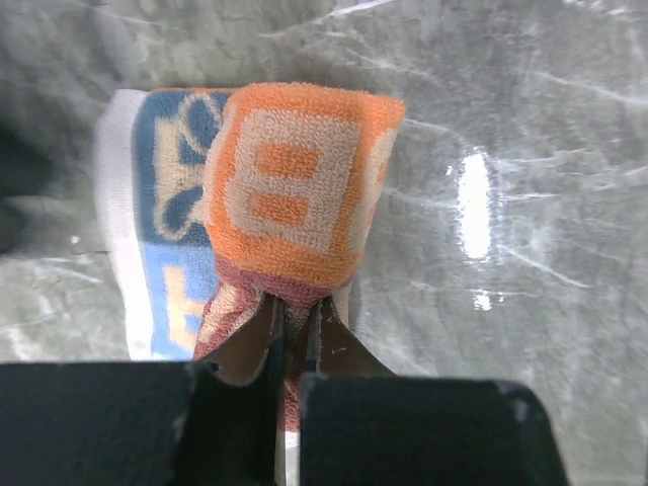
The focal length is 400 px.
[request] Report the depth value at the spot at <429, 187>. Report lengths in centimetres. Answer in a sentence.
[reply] Relative to the camera, the spot at <429, 187> sits at a depth of 15.9cm.
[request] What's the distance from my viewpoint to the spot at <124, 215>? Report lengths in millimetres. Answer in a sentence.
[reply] In camera coordinates, the spot at <124, 215> has a depth of 168mm.
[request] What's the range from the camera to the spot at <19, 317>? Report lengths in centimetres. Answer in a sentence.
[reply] The spot at <19, 317> is at a depth of 20.3cm.
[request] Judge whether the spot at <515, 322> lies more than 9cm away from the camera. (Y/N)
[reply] Y.
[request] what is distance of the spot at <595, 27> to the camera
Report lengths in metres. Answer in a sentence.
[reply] The spot at <595, 27> is at a depth of 0.135m.
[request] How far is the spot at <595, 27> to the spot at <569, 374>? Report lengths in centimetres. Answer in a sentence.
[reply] The Euclidean distance from the spot at <595, 27> to the spot at <569, 374> measures 14.0cm.
